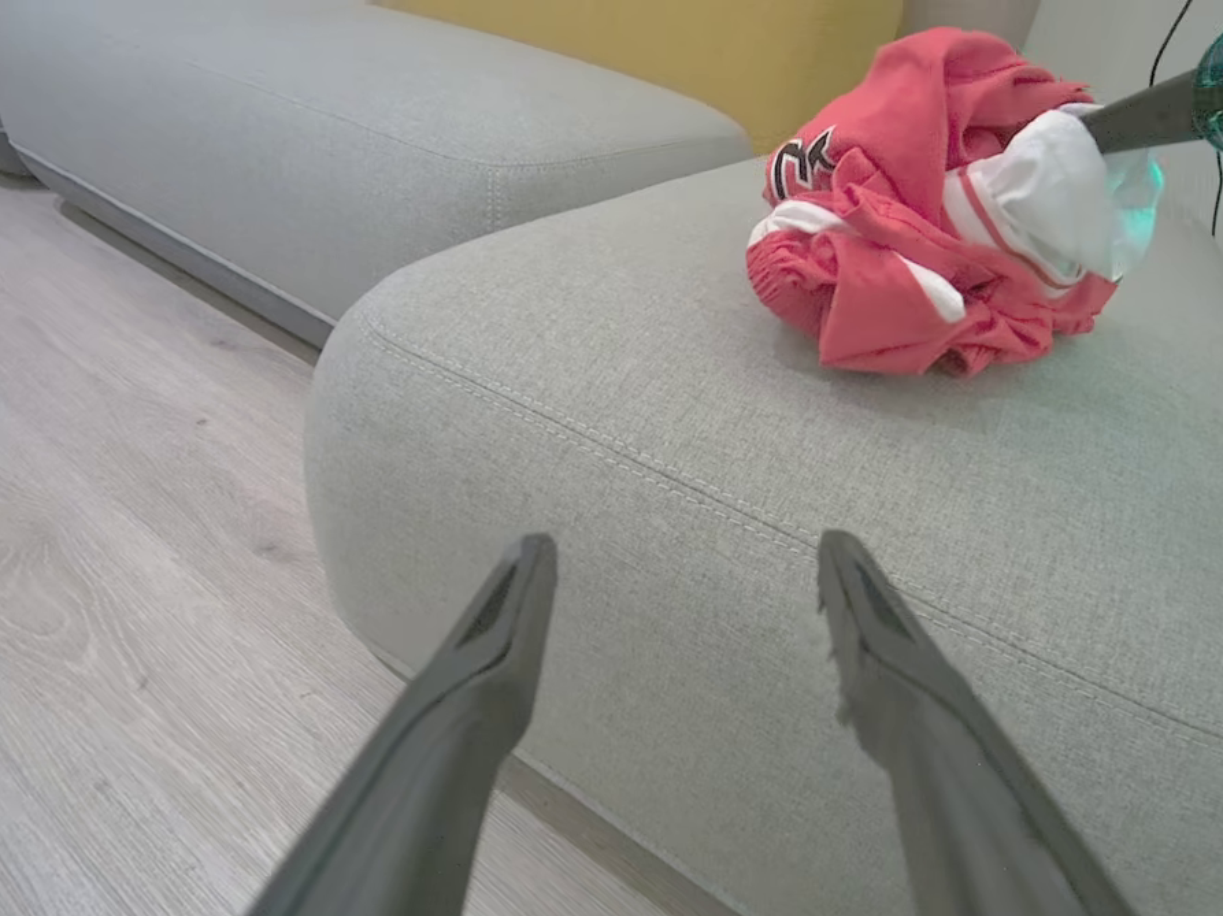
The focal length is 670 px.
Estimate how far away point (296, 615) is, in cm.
58.7
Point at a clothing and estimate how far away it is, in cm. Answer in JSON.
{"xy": [914, 259], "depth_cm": 29.1}
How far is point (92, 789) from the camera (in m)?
0.44
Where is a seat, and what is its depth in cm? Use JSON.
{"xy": [1064, 520], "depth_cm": 28.5}
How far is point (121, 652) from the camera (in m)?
0.53
